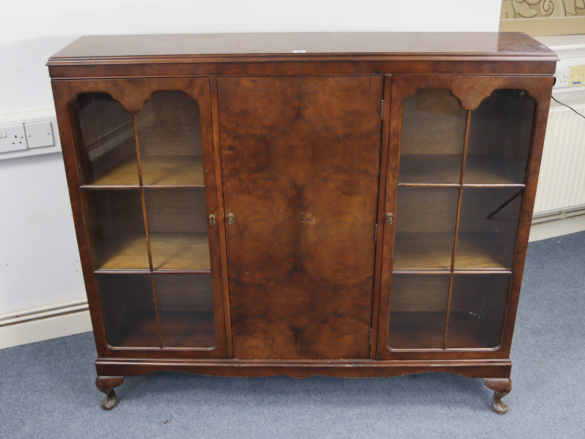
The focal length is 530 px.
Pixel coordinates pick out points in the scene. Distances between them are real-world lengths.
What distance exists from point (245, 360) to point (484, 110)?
1.01m

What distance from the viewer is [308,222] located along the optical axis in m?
1.46

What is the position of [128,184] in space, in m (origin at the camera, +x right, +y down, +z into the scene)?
(-0.45, -0.10, 1.45)

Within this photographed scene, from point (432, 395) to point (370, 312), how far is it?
16.1 inches

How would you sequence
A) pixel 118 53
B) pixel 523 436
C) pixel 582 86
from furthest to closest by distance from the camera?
pixel 582 86 > pixel 523 436 > pixel 118 53

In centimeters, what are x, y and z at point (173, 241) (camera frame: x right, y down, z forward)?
(-35, 7, 157)

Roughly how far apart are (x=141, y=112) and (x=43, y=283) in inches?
35.6

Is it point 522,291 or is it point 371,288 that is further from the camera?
point 522,291

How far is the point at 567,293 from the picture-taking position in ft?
7.27

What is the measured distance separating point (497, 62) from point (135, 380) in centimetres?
149

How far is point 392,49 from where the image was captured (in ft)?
4.39

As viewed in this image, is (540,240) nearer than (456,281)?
No

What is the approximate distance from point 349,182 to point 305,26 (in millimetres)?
641

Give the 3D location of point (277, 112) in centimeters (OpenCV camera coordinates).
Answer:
(-4, -27, 135)

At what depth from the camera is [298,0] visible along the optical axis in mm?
1713

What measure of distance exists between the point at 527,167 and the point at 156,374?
136 cm

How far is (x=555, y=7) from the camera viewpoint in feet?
7.29

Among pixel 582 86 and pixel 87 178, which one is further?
pixel 582 86

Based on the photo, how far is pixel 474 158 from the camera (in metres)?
1.46

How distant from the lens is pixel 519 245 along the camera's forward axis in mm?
1501

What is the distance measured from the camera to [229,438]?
5.17 feet

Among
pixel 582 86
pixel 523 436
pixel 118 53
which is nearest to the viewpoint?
pixel 118 53

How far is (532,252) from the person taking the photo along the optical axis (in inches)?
98.6
